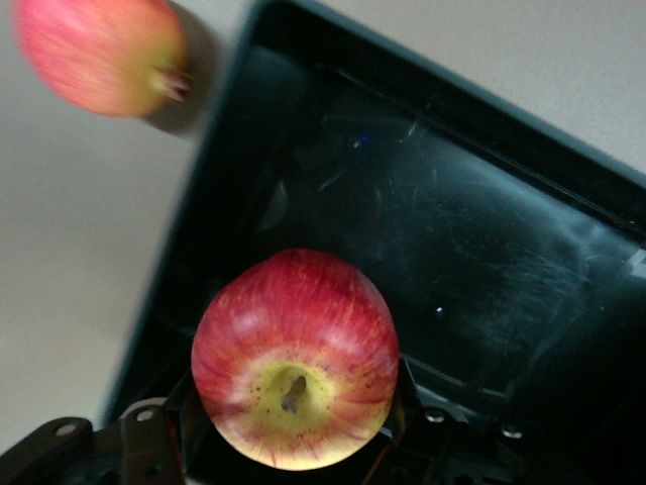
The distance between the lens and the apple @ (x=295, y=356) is 0.119 metres.
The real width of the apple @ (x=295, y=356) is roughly 0.069 metres.
